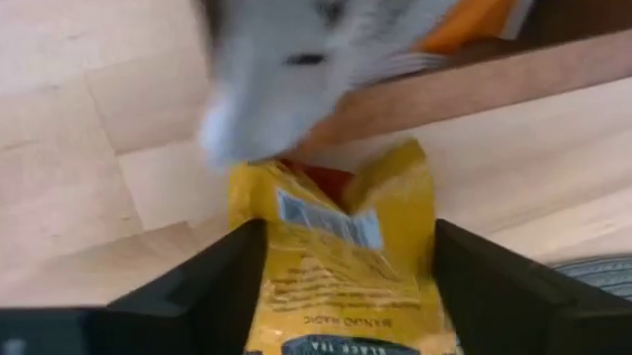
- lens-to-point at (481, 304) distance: 78 millimetres
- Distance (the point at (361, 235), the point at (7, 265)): 96 millimetres
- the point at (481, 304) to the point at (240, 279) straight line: 53 millimetres
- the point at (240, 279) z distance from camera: 83 millimetres
